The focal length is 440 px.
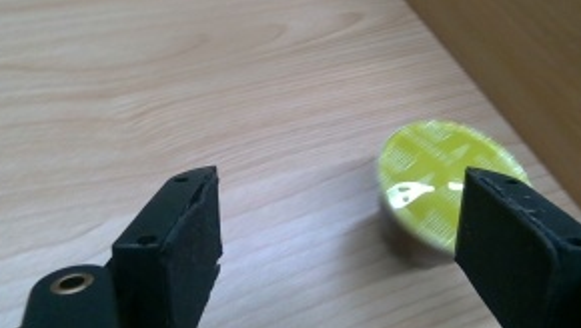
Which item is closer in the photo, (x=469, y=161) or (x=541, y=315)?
(x=541, y=315)

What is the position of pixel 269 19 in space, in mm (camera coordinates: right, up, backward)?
(-12, 80, -243)

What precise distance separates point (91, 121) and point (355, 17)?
0.156m

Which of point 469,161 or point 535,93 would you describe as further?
point 535,93

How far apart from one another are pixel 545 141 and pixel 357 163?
8.8 cm

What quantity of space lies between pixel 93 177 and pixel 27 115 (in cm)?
4.5

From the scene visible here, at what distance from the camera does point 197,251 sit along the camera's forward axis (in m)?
0.077

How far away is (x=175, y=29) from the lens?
0.748 ft

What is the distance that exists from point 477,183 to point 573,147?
132 mm

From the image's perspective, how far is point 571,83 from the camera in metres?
0.178

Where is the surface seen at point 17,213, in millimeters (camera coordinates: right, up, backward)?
(-99, -18, -157)

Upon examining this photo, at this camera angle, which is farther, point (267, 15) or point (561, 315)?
point (267, 15)

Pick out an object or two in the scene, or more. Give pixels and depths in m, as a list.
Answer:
- wooden tea box [573, 85]: 0.178 m
- yellow-green capsule [439, 179]: 0.141 m

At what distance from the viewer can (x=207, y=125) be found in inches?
7.59

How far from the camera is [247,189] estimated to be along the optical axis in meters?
0.176

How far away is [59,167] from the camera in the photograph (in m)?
0.171

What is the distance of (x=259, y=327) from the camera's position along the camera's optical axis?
14.3 centimetres

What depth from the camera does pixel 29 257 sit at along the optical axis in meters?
0.149
